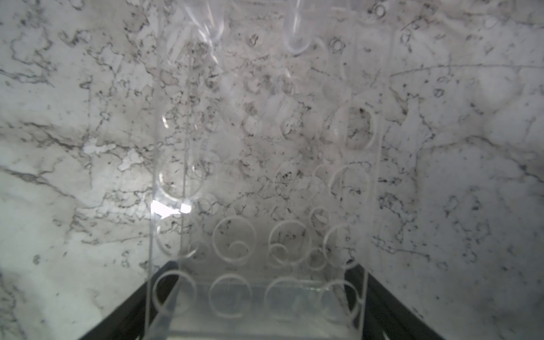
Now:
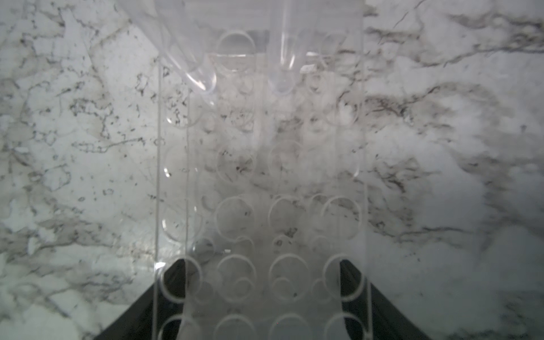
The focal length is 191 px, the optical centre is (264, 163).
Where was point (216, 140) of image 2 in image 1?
[490, 287]
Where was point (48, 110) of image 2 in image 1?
[359, 192]
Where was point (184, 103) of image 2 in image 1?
[478, 241]
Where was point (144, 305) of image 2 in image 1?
on the gripper
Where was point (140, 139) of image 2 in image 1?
[427, 256]
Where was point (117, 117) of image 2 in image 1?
[416, 227]
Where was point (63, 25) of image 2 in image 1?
[405, 112]
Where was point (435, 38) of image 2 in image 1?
out of view
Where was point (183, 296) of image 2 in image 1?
on the gripper
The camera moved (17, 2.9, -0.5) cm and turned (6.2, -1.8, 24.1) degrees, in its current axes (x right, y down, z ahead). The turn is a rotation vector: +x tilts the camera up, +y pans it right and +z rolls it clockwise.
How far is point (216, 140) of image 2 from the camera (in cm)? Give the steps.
In image 1: (490, 287)
Lens distortion: small, but non-square pixels can throw off triangulation
Depth ≈ 10.1 cm
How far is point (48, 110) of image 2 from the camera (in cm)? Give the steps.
In image 1: (359, 192)
Lens distortion: small
Corrected for the turn = (359, 192) rotated by (-6.2, 1.8, -24.1) degrees = (376, 169)
Parallax in x = 376 - 48 = 328 px
Pixels from centre = 376 - 264 = 112 px
Depth = (focal length × move right - pixels from centre × move ahead) / parallax = (191 × 17 - 112 × (-0.5)) / 328 = (3247 - (-56)) / 328 = 3303 / 328 = 10.1 cm
